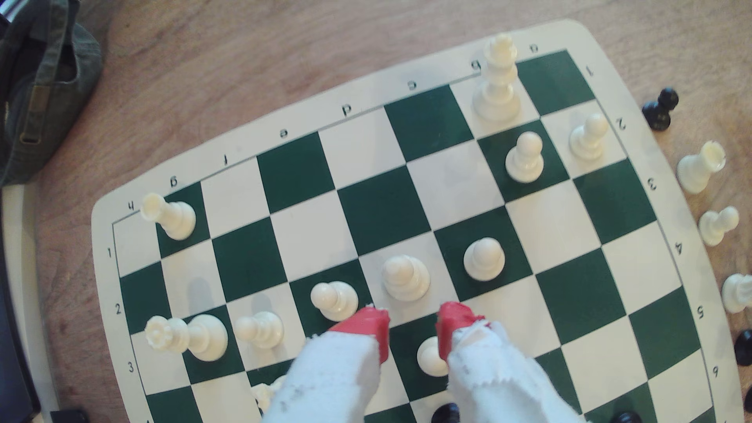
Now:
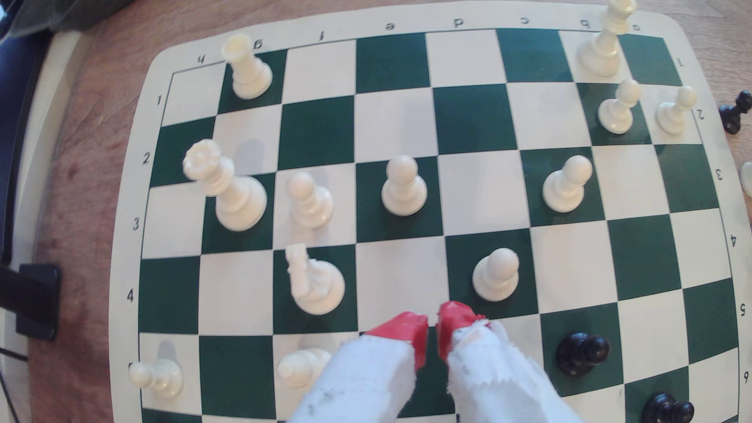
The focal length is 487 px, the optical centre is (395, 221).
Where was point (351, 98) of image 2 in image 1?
[268, 219]
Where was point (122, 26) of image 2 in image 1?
[57, 176]
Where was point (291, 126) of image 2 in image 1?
[225, 259]
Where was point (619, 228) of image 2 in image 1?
[546, 279]
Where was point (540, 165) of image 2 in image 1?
[457, 240]
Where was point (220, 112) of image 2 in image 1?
[163, 256]
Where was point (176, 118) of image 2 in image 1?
[129, 267]
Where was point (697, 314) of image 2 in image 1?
[646, 335]
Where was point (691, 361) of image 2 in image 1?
[647, 379]
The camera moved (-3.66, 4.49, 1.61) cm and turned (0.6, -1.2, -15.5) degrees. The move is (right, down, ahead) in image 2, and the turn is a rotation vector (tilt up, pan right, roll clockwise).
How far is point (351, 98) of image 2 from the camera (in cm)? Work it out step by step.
Match in image 1: (268, 219)
Lens distortion: small
Corrected for the turn = (268, 219) rotated by (-0.6, 1.2, 15.5) degrees = (283, 192)
Disparity in y = 192 - 98 = 94 px
Pixels from centre = 192 - 221 = -29 px
Depth = (focal length * move down - pixels from centre * move ahead) / disparity = (487 * 4.49 - (-29) * 1.61) / 94 = (2186.63 - (-46.69)) / 94 = 2233.32 / 94 = 23.8 cm
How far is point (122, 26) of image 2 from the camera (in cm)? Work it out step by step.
Match in image 1: (57, 176)
Lens distortion: too large to triangulate
Depth by eye: about 27.6 cm
